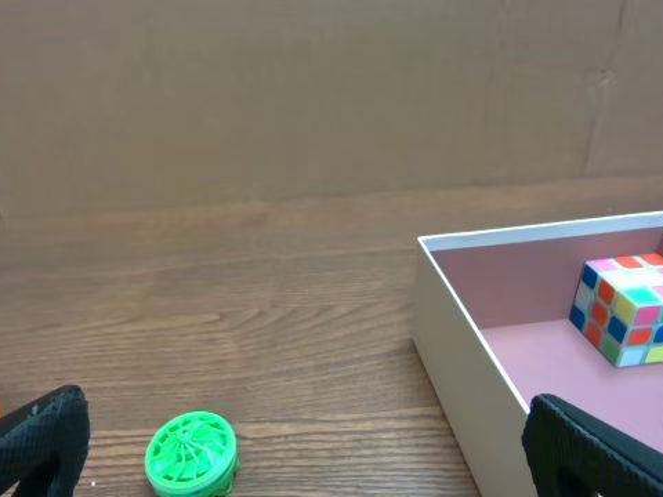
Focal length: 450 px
Hey, is the cube within 15 centimeters of your fingertips right now?

nope

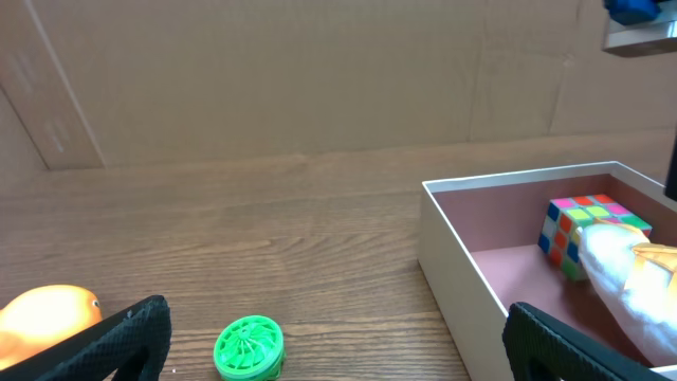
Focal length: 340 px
Hey, is the puzzle cube within 13 centimeters of your fingertips right now?

nope

